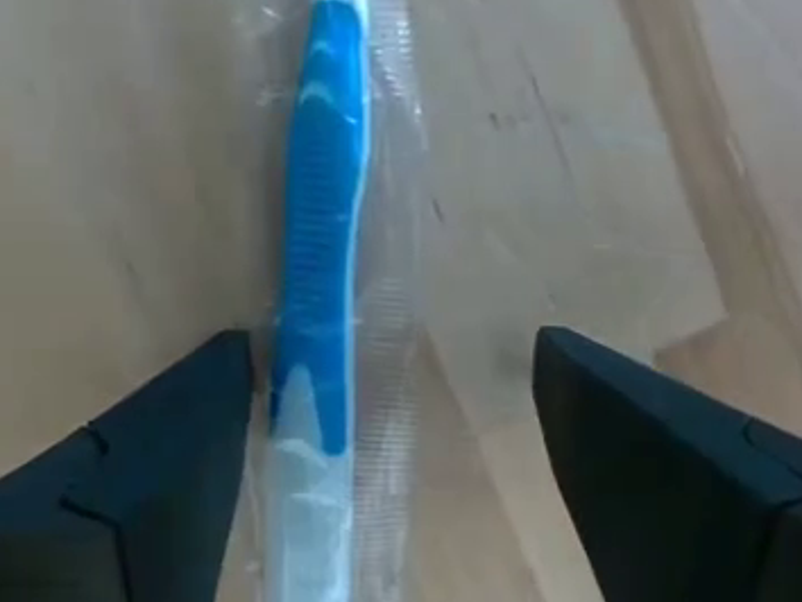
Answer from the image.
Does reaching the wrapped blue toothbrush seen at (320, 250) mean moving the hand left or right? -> Easy: left.
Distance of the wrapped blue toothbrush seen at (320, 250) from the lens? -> Approximately 95 mm.
